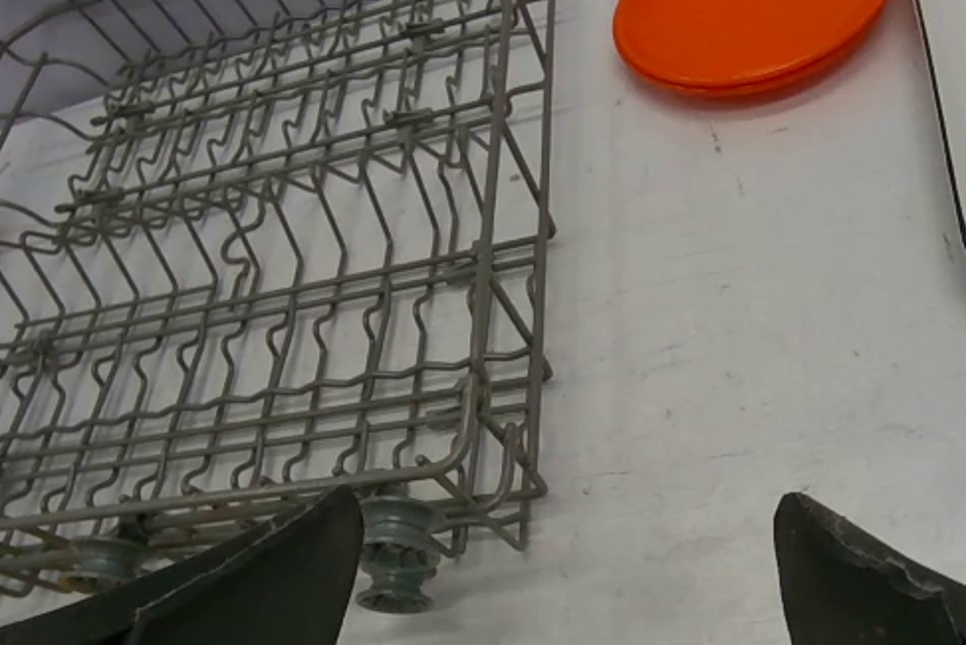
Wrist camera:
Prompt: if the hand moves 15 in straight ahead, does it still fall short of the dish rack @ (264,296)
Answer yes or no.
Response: No.

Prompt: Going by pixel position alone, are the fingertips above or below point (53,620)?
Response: Above.

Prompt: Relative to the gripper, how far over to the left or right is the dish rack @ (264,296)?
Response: Left 7.3 in.

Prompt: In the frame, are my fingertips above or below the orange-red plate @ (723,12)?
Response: Below.

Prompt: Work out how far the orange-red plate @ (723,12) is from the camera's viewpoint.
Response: 16.9 in.

